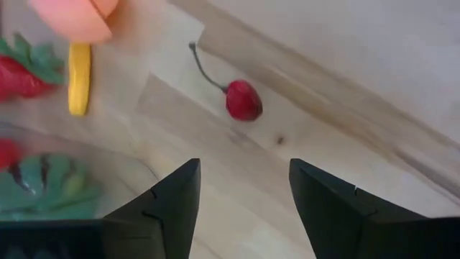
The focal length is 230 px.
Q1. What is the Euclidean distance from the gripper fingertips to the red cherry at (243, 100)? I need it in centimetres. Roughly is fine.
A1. Roughly 4cm.

